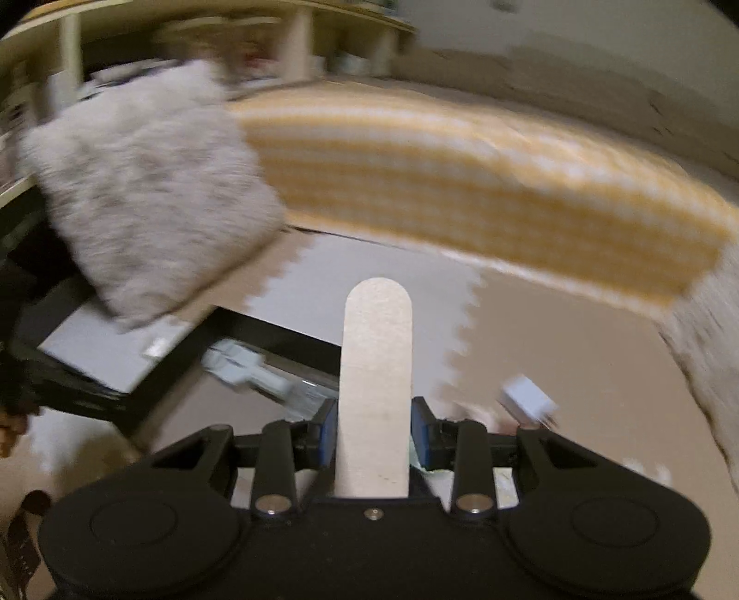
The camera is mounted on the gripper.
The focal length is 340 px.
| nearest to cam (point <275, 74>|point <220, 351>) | Point <220, 351>. |
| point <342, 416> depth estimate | 0.136m. |
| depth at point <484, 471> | 0.066m. |
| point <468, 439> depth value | 0.082m. |
